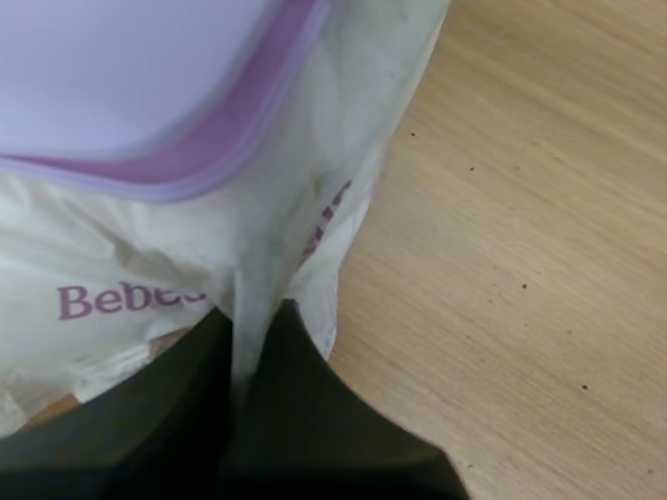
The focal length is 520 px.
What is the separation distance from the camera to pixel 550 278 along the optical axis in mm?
169

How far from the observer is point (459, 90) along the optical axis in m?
0.190

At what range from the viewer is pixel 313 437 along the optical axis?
6.2cm

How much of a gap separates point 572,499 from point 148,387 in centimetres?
12.2

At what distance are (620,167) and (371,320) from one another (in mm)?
113

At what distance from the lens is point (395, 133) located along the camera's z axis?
0.582 feet

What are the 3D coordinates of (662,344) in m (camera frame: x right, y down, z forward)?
(0.103, 0.030, 0.168)

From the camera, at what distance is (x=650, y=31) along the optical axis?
0.221 metres

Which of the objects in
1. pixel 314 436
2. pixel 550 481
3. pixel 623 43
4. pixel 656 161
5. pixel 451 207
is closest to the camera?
pixel 314 436

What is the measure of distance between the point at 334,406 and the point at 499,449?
0.092m

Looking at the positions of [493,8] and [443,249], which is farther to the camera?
[493,8]

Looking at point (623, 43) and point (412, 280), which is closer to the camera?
point (412, 280)

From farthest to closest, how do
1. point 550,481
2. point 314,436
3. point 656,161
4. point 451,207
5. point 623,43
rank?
point 623,43 > point 656,161 > point 451,207 > point 550,481 > point 314,436

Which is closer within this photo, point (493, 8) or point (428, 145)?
point (428, 145)

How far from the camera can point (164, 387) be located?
0.083m

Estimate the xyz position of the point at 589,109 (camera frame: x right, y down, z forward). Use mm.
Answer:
(97, -53, 198)

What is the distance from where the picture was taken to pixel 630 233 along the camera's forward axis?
18.1 centimetres

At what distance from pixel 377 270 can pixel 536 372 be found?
55 millimetres

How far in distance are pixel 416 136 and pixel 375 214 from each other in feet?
0.113

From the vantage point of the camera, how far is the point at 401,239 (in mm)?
164

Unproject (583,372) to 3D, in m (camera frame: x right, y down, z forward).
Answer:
(0.074, 0.036, 0.160)

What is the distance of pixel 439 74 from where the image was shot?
7.50 inches

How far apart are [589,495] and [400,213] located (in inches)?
3.71
